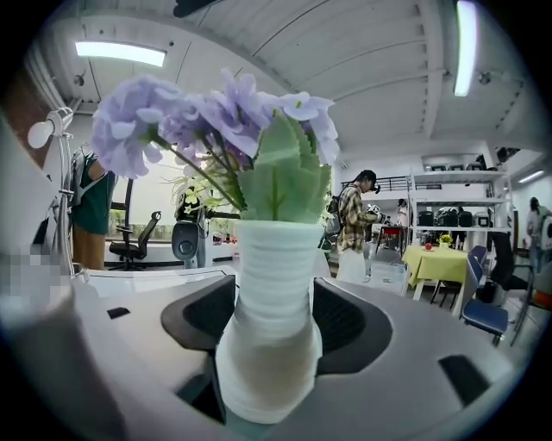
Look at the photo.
Along the camera's viewing axis, the point at (357,121) is 1.84 metres out.
The estimated depth of the point at (315,273) from the camera is 0.65 metres.
The point at (209,275) has a depth from the camera of 0.42 metres.
The camera is separated from the point at (360,139) by 2.30 metres.
From the point at (315,273) to the point at (223,253) it is 2.46 metres.
Taking depth into account, the point at (208,250) and the point at (357,121) are 3.63 metres apart.
